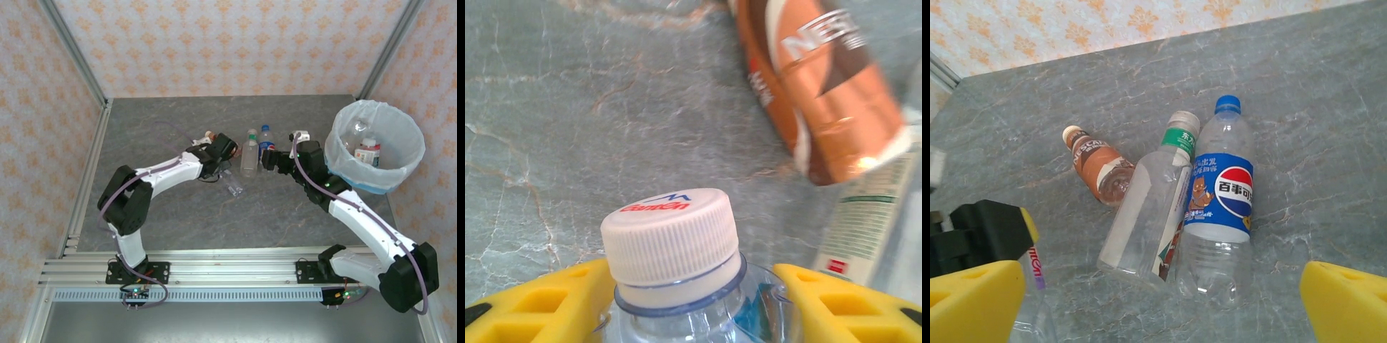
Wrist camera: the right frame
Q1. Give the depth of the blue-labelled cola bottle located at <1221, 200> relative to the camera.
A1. 0.258 m

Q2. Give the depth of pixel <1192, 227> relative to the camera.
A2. 0.258 m

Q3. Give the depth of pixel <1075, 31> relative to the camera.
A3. 0.552 m

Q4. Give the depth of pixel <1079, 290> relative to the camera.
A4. 0.314 m

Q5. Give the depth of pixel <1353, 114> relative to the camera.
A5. 0.322 m

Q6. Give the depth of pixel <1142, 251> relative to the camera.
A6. 0.244 m

